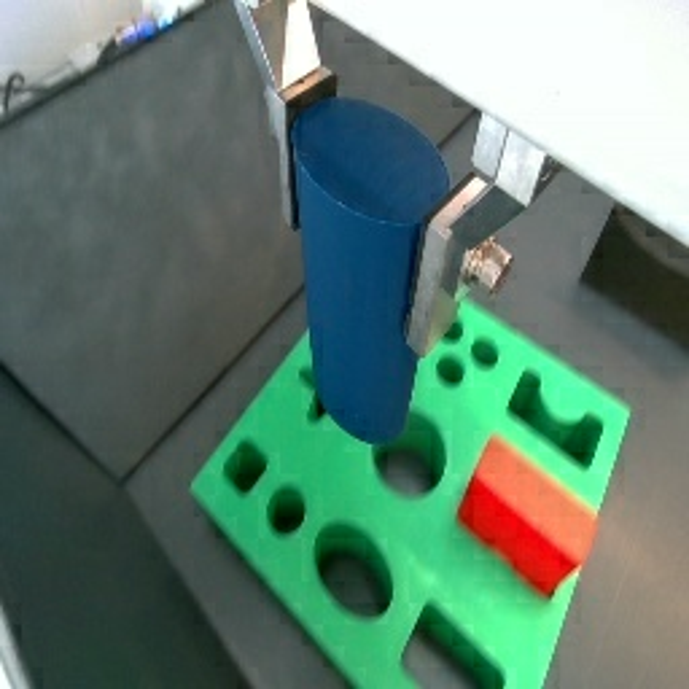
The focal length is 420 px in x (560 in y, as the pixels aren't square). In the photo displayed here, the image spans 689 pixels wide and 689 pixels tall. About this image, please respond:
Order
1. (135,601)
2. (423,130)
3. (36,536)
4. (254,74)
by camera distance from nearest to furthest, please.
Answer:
1. (36,536)
2. (135,601)
3. (254,74)
4. (423,130)

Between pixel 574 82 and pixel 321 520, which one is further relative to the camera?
pixel 321 520

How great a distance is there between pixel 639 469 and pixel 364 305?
1.059 ft

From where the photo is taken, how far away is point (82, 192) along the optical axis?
1.076 ft

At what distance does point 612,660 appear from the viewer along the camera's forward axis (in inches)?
11.03

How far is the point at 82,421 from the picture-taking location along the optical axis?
0.33 meters

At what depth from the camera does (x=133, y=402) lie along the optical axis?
0.35 meters

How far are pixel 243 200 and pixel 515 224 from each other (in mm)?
300

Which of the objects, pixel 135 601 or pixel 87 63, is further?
pixel 87 63

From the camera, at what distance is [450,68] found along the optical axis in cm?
7.6

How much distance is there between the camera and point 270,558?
270 millimetres

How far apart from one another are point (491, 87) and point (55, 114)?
358 millimetres

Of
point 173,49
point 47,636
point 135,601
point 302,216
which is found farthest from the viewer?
point 173,49

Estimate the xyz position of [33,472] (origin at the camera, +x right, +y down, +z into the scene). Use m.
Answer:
(-0.184, 0.057, 0.253)

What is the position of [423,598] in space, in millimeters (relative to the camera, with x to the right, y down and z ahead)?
(54, 115, 256)

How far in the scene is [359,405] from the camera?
17.2 cm

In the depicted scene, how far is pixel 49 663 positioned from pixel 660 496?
1.325 ft

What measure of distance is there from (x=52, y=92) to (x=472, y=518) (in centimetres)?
38.0

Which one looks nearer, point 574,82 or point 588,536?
point 574,82

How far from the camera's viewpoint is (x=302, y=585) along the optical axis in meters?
0.26

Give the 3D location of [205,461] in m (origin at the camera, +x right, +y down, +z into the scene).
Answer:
(-0.111, 0.073, 0.357)

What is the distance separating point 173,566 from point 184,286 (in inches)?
6.85

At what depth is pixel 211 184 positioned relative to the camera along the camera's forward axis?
15.03 inches
